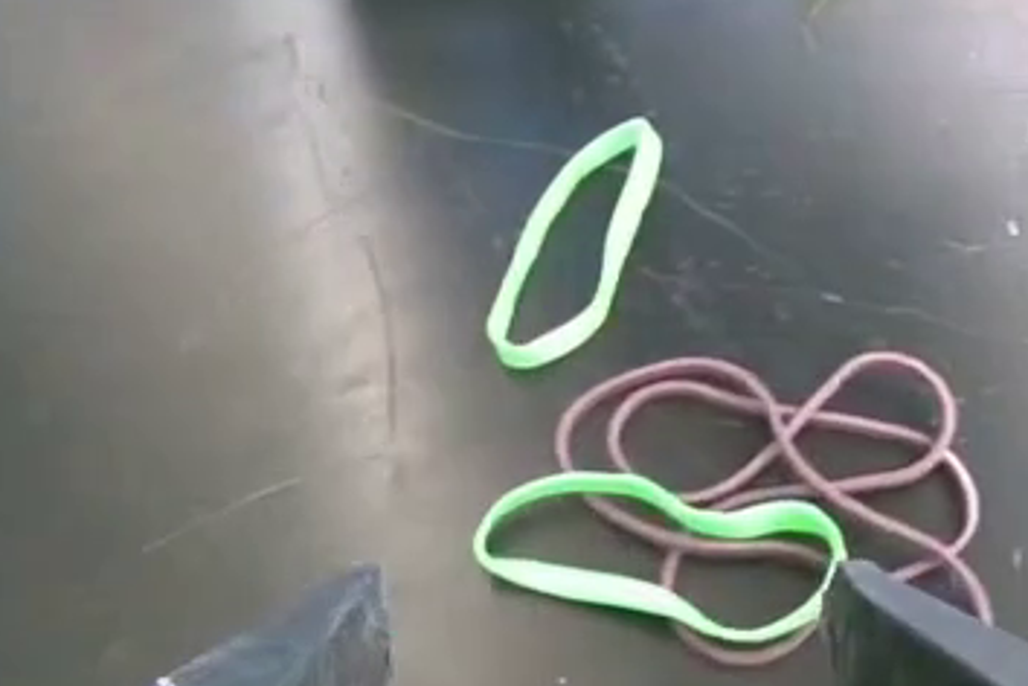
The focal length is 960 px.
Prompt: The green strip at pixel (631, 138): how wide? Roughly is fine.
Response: About 0.03 m

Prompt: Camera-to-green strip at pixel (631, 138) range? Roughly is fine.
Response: About 0.26 m

